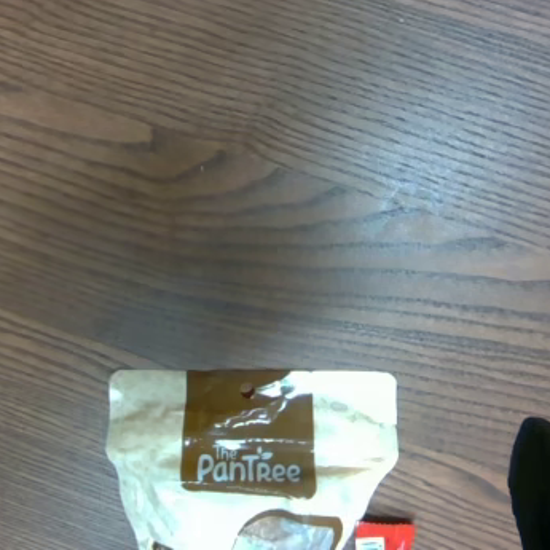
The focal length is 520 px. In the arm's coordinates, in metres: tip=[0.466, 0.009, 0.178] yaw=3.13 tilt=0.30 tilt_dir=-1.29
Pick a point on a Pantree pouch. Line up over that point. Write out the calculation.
Pantree pouch: at (252, 451)
Spot straight below the gripper: (257, 271)
Offset right in the image ≈ 0.001 m
Offset up in the image ≈ -0.092 m
Image right, in the arm's axes = (cos(yaw), sin(yaw)) = (cos(3.13), sin(3.13)) = (-1.000, 0.012)
Image up, in the arm's axes = (-sin(yaw), cos(yaw)) = (-0.012, -1.000)
Move = offset right × image right + offset up × image up = 0.001 × (-1.000, 0.012) + (-0.092) × (-0.012, -1.000) = (0.000, 0.092) m
Target = tip + move = (0.466, 0.009) + (0.000, 0.092) = (0.466, 0.101) m
Distance to move = √(0.000² + 0.092²) = 0.092 m
Already lined up (within 0.02 m)? 0.092 ≥ 0.02, so no
